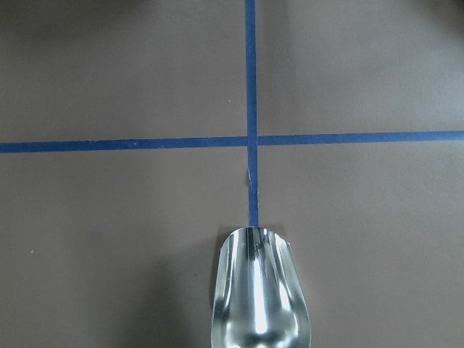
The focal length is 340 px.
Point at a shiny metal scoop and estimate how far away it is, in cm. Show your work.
Pixel: (259, 312)
Edges: (215, 287), (300, 287)
Apparent size = 300 − 215 = 85 px
True size ≈ 8.6 cm
Depth = focal length × true size / apparent size = 340 × 8.6 / 85 = 34.4 cm
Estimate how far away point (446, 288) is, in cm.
37.3
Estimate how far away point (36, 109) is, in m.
0.328
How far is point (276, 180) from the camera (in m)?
0.350
